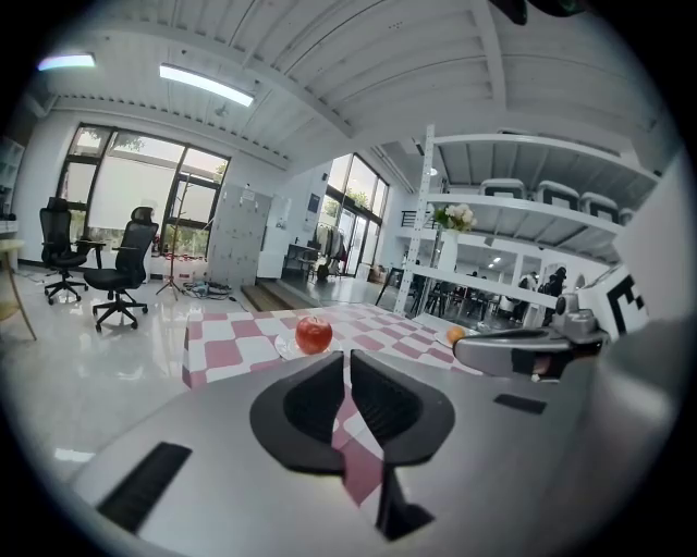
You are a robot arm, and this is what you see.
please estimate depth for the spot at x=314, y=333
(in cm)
32 centimeters

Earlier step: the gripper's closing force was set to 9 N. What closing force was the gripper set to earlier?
The gripper's closing force was set to 9 N.

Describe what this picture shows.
A gripper's black fingers point towards a table with a checked cloth and some fruit on it, in a bright white room with shelving and large windows.

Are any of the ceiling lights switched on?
Yes, they are lit.

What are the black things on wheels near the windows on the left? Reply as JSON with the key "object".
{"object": "office chairs"}

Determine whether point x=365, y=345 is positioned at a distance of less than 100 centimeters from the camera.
yes

